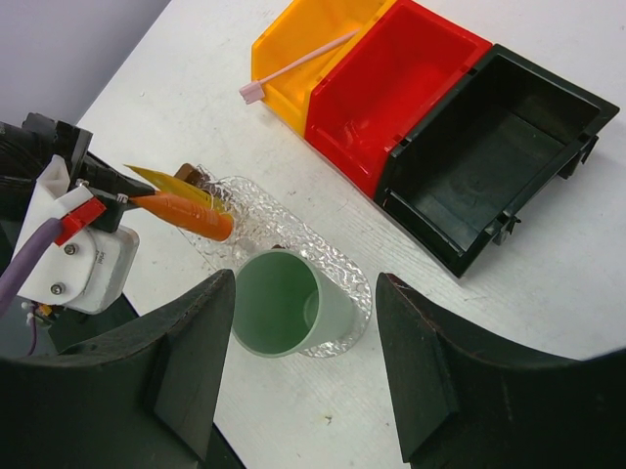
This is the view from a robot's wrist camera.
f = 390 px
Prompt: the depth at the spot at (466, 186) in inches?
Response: Close to 15.9 inches.

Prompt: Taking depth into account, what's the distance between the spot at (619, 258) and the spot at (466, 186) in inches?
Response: About 5.8 inches apart.

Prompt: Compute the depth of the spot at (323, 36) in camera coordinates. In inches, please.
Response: Estimated at 20.3 inches.

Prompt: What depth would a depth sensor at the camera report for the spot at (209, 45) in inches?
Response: Maybe 24.7 inches.

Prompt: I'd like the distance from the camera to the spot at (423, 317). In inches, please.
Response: About 3.8 inches.

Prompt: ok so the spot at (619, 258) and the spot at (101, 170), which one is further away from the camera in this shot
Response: The spot at (619, 258) is further.

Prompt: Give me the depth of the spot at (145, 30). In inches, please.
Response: The camera is 30.0 inches from the spot at (145, 30).

